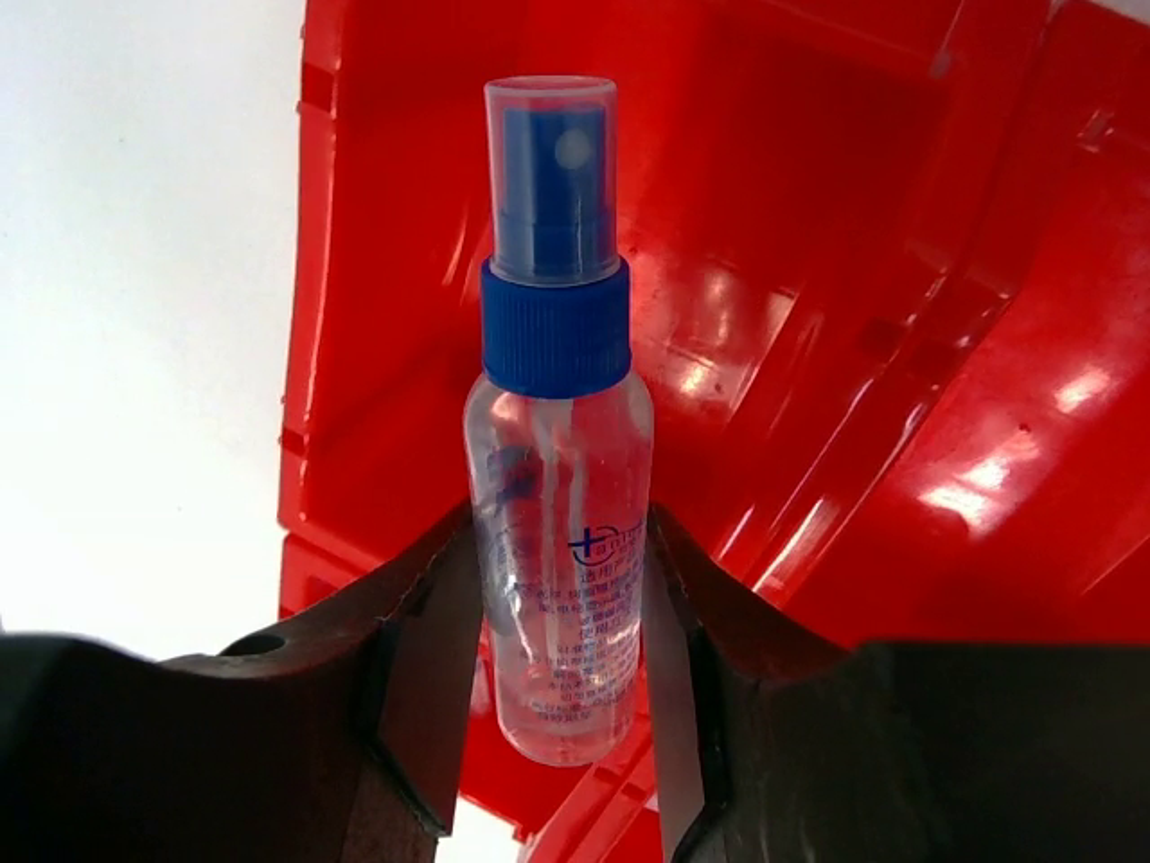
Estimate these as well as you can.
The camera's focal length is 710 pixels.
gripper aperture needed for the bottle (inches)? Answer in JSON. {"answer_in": 1.2}
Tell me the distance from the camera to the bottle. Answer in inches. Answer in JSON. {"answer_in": 4.3}
